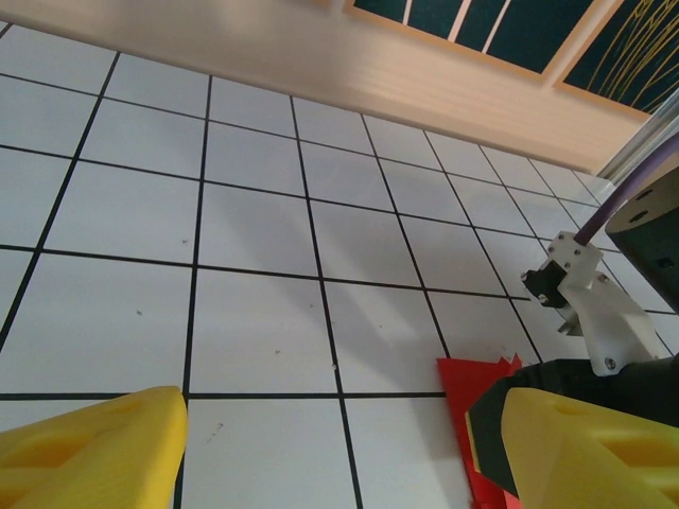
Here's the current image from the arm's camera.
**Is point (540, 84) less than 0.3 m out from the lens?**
nope

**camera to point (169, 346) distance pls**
0.263 m

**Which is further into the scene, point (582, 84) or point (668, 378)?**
point (582, 84)

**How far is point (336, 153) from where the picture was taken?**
0.484 m

